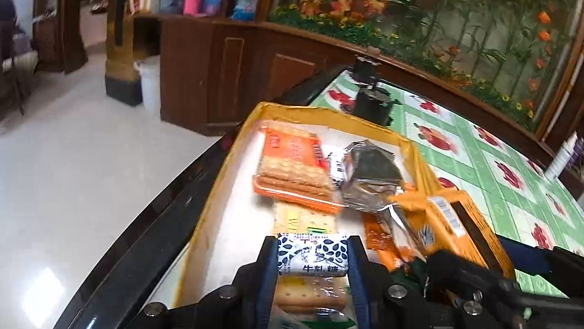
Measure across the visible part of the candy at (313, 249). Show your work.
Physical size: about 2.0 cm
Edges: (313, 234), (313, 276)
Size in pixels = 276 - 234 = 42 px
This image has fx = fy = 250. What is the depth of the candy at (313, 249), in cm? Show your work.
Distance from the camera = focal length * physical size / size in pixels = 250 * 2.0 / 42 = 11.9 cm
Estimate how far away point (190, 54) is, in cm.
121.3
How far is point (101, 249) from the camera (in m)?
0.76
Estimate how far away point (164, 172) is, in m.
1.20
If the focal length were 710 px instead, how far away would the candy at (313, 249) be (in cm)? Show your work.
Distance from the camera = focal length * physical size / size in pixels = 710 * 2.0 / 42 = 33.8 cm
